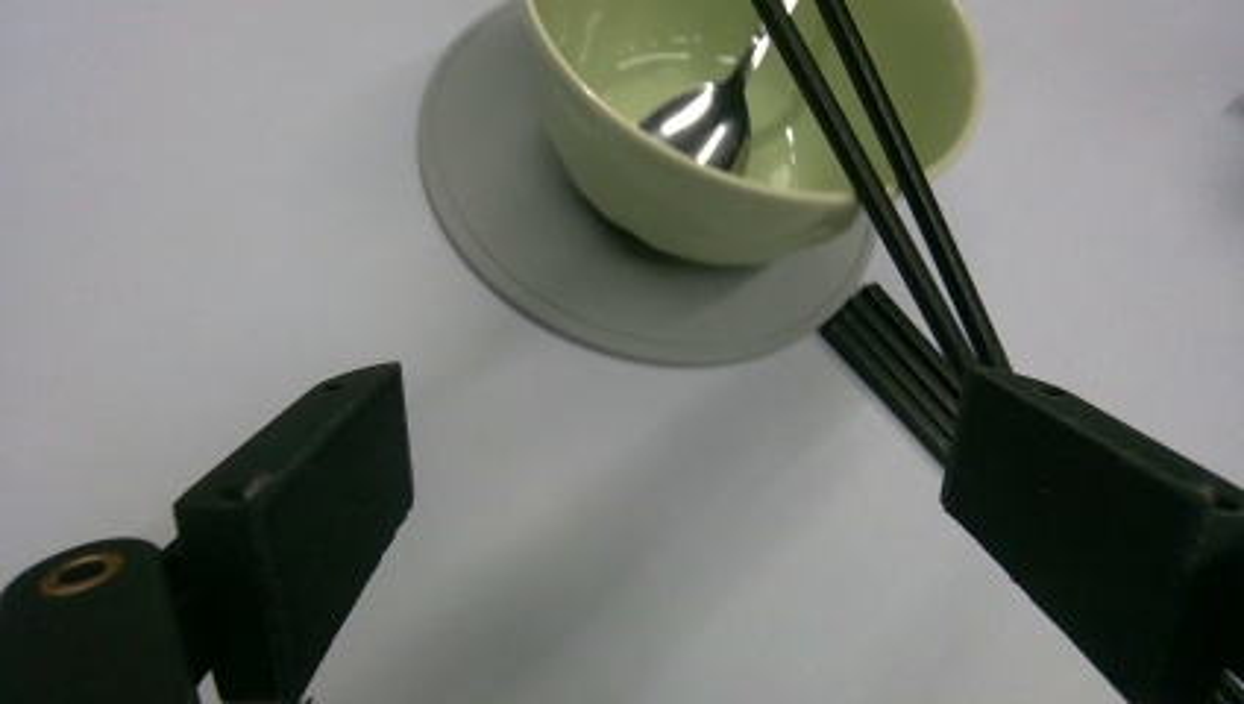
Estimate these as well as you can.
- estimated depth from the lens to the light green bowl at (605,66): 204mm
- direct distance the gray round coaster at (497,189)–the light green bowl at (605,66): 54mm
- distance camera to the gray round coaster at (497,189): 195mm
